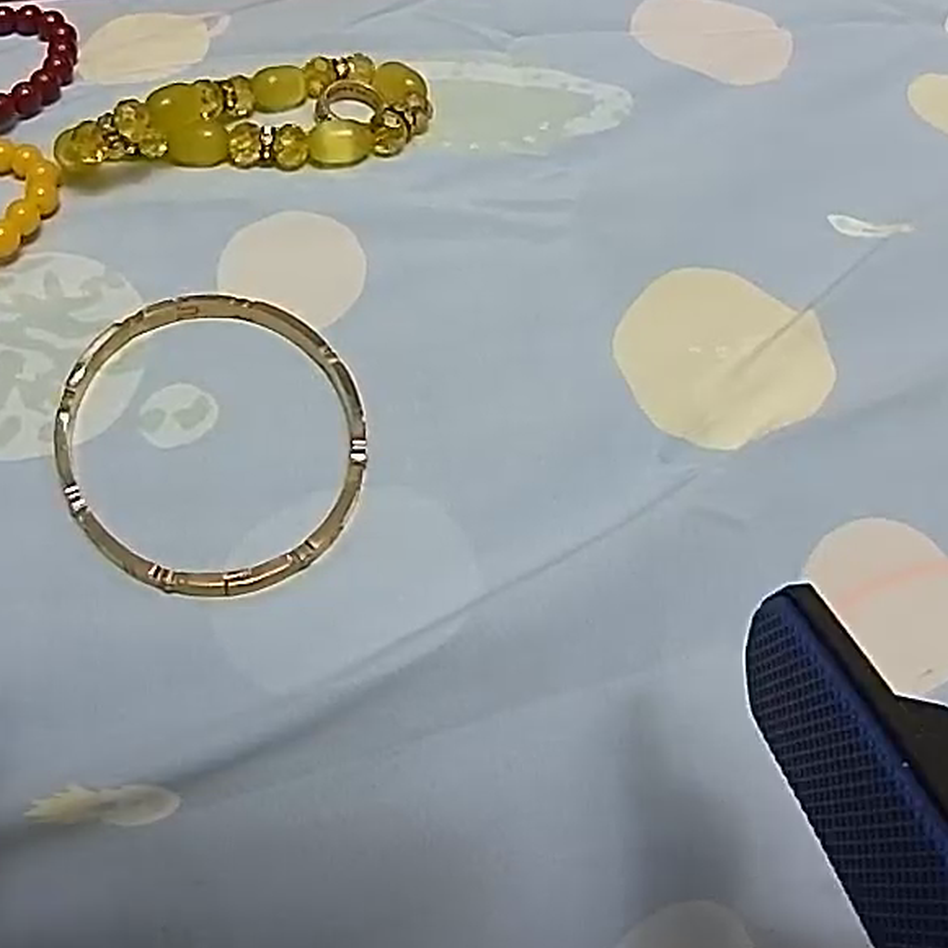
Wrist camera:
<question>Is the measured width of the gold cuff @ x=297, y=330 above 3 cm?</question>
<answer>yes</answer>
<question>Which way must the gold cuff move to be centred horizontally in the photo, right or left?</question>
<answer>right</answer>
